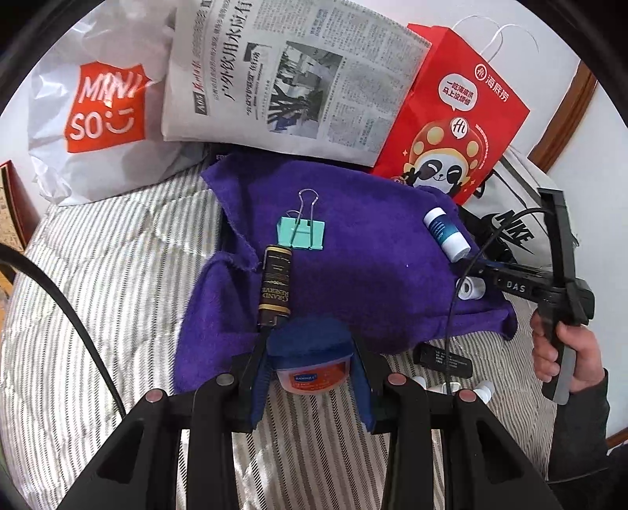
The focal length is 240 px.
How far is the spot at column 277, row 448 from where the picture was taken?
About 4.9 inches

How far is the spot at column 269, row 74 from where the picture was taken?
About 6.7 inches

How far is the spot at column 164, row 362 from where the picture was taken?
About 5.3 inches

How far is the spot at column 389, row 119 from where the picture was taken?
About 9.4 inches

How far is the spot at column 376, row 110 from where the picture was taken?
About 8.9 inches

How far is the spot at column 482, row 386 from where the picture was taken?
About 7.0 inches

